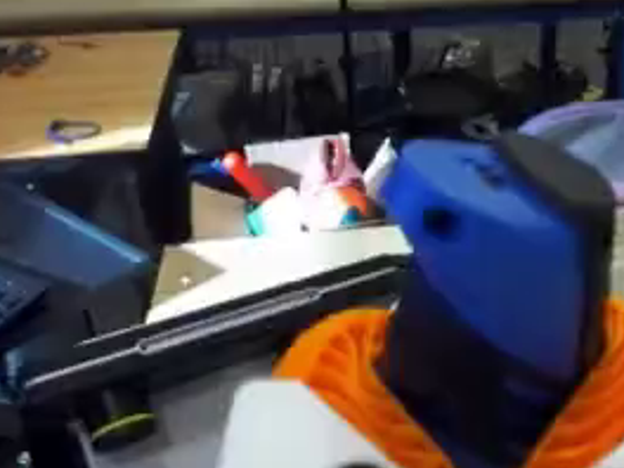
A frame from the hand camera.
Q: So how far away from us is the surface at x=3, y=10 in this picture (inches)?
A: Roughly 87.3 in
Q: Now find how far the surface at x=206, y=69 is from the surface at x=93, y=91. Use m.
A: Roughly 1.408 m
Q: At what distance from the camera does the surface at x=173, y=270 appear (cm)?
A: Roughly 90.8 cm
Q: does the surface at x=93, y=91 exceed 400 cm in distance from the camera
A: Nope
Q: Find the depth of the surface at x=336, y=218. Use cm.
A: Roughly 106.4 cm
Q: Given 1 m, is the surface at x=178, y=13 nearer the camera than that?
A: Nope
